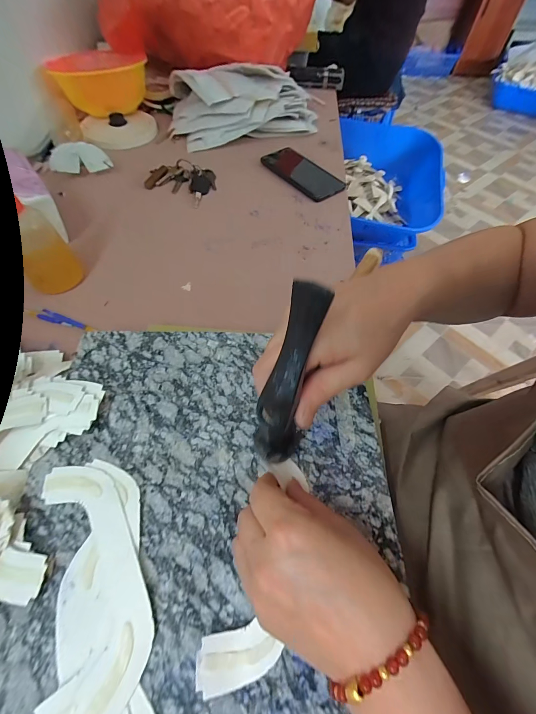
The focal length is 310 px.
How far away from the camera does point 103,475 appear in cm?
25.9

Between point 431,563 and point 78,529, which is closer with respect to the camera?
point 78,529

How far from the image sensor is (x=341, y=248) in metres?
0.47

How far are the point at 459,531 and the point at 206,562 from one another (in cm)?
21.5

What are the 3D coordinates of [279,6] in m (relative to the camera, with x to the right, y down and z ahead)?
(0.024, -0.701, 0.614)

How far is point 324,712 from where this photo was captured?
0.19m

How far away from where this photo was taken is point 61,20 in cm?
66.8

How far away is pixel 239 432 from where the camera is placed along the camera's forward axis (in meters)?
0.28

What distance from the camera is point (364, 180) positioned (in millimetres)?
1116

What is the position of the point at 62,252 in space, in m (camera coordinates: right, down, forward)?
(-0.269, -0.137, 0.404)

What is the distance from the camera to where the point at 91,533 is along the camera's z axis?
0.775 feet

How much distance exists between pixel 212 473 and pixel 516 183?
2.38m

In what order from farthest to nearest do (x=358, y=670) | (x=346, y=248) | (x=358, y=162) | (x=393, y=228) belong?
1. (x=358, y=162)
2. (x=393, y=228)
3. (x=346, y=248)
4. (x=358, y=670)

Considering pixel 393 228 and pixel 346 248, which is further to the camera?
pixel 393 228

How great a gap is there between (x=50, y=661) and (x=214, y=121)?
2.554 feet

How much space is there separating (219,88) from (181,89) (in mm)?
144

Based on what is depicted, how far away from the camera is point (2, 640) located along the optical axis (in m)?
0.20

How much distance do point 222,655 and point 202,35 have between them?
93.5 cm

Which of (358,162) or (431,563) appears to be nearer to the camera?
(431,563)

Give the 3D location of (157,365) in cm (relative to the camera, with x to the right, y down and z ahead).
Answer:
(-11.5, 0.9, 32.0)

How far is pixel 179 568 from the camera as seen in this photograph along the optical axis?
229 mm

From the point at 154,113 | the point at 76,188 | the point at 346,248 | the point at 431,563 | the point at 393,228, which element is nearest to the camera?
the point at 431,563

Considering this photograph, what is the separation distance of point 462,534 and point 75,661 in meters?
0.30
